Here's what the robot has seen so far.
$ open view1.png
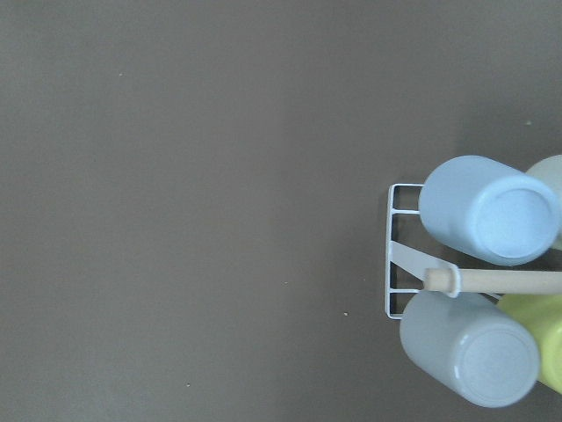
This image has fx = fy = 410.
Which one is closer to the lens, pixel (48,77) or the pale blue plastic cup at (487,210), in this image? pale blue plastic cup at (487,210)
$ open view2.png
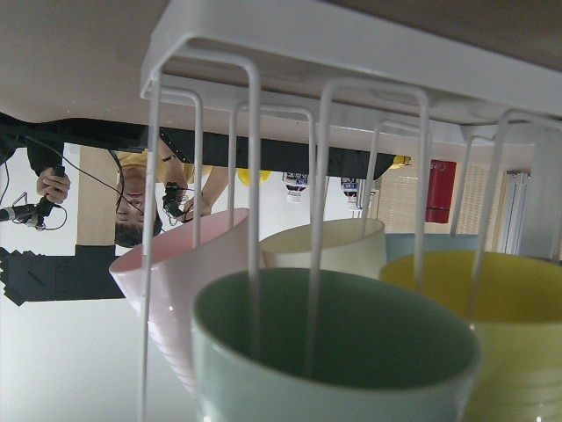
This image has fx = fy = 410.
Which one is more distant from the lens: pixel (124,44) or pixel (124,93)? pixel (124,93)
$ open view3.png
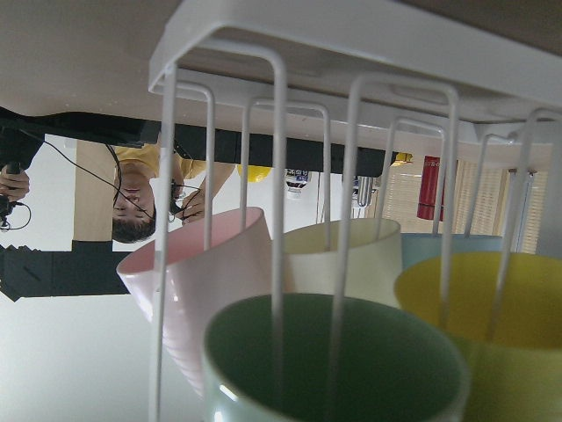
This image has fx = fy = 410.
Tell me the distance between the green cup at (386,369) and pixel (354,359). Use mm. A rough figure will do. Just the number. 13
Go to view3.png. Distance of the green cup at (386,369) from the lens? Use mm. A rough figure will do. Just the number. 145
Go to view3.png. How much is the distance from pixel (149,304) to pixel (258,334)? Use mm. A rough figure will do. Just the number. 59
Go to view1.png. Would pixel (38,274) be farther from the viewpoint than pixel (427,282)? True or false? True.
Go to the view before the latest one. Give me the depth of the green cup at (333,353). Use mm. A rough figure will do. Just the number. 145
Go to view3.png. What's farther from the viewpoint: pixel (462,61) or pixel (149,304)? pixel (149,304)
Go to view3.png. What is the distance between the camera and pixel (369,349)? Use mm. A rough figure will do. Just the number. 150
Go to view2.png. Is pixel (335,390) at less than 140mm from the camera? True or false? True.
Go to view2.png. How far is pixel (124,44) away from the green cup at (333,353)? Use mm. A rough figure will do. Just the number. 141
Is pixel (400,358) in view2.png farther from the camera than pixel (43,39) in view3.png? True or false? False.
